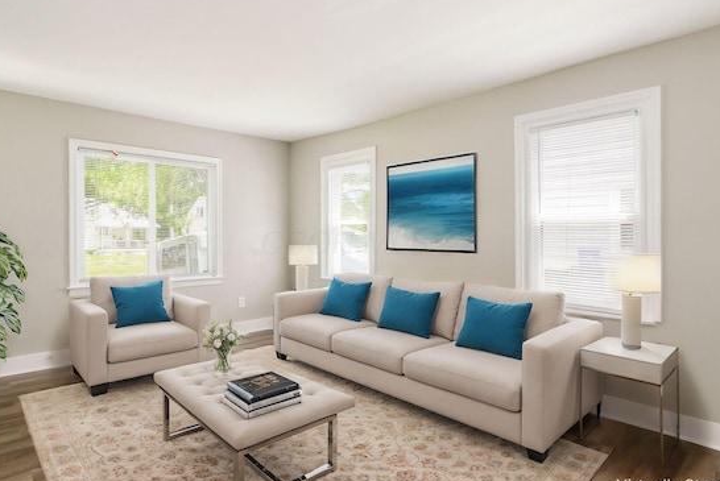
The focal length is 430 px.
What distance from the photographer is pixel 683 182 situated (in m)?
2.83

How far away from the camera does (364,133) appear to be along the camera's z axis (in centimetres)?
497

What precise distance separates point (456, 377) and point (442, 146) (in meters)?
2.31

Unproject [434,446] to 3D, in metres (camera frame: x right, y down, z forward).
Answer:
(0.45, 1.25, 2.61)

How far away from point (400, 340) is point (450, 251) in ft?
3.74

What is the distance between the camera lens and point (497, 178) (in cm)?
375

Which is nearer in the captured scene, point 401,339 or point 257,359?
point 401,339

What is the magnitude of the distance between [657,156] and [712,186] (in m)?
0.36

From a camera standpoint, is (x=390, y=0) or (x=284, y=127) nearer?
(x=390, y=0)

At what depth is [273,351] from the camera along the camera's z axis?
460 centimetres

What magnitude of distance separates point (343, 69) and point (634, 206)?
7.65 ft

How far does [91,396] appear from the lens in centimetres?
327

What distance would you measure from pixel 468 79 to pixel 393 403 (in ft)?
8.76

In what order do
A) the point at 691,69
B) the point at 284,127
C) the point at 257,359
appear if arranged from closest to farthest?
1. the point at 691,69
2. the point at 257,359
3. the point at 284,127

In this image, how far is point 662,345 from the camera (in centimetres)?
282

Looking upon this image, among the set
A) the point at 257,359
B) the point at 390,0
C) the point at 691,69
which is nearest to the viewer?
the point at 390,0

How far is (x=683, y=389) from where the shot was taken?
2814 mm

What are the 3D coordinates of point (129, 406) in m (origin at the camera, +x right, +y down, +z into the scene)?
(-1.71, 1.23, 3.10)

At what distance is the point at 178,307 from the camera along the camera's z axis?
13.3ft

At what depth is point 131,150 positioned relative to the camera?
4510 mm

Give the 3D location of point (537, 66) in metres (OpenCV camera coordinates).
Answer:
(1.34, -1.32, 3.30)

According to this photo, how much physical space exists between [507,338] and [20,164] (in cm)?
444

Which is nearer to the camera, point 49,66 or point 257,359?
point 49,66
